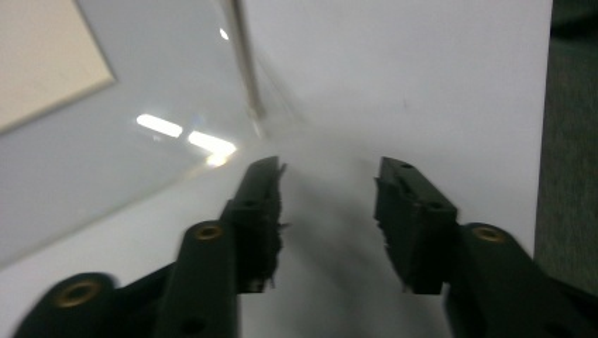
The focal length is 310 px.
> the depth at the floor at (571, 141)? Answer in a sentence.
The z-distance from the camera to the floor at (571, 141) is 38in.
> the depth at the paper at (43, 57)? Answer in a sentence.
The z-distance from the camera to the paper at (43, 57) is 8in.
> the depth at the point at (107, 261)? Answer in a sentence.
The z-distance from the camera to the point at (107, 261) is 6in.
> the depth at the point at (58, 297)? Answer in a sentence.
The z-distance from the camera to the point at (58, 297) is 2in.
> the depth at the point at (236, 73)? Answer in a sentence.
The z-distance from the camera to the point at (236, 73) is 7in.
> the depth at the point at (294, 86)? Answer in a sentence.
The z-distance from the camera to the point at (294, 86) is 7in.
